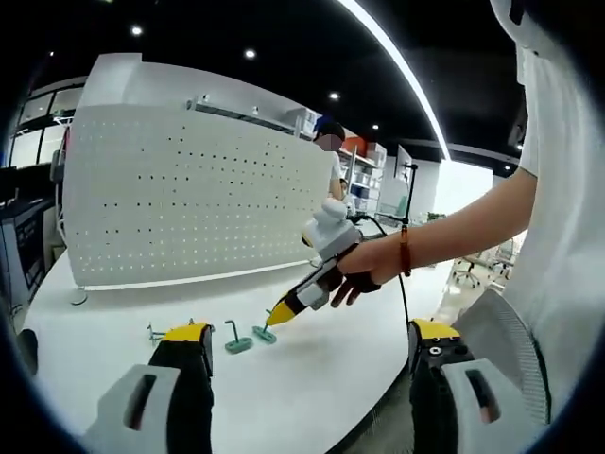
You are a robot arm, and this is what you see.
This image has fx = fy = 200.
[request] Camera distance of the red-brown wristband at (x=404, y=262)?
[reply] 0.24 metres
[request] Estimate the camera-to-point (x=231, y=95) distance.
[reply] 2.37 metres
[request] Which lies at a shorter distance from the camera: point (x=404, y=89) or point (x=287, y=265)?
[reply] point (x=287, y=265)
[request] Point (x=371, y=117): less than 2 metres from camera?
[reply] no
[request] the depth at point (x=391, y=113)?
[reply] 3.49 metres
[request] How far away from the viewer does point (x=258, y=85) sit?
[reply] 2.60 metres
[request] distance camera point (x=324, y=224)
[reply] 0.27 metres
